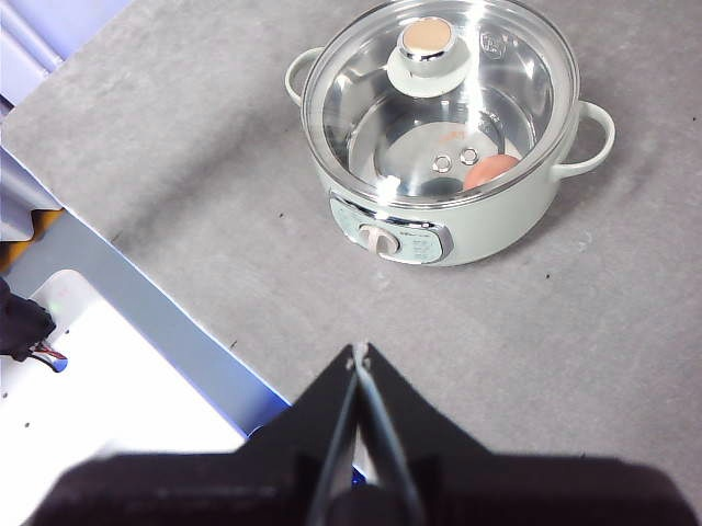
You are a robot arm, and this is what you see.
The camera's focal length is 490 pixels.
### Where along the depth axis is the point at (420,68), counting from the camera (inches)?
15.3 in or so.

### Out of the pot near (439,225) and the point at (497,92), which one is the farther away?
It would be the point at (497,92).

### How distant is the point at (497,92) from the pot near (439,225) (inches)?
About 7.0 in.

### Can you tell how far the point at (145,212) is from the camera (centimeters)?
I'd estimate 61.3 cm.

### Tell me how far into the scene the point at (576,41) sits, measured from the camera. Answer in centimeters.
Maybe 59.5 cm.

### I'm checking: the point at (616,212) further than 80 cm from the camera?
no

